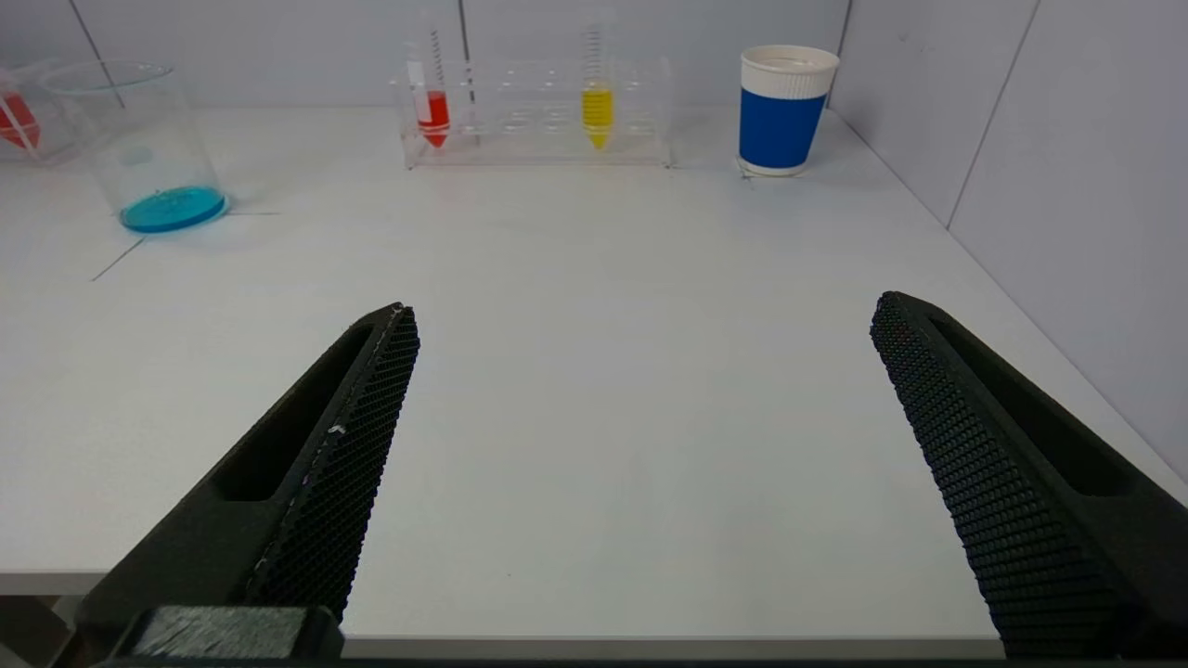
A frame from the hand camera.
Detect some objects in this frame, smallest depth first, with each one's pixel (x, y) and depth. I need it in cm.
clear plastic cup: [133, 123], 39.9 cm
blue paper cup: [785, 89], 46.7 cm
plastic test tube: [430, 96], 51.2 cm
plastic test tube: [598, 120], 52.1 cm
clear test tube rack: [504, 112], 62.1 cm

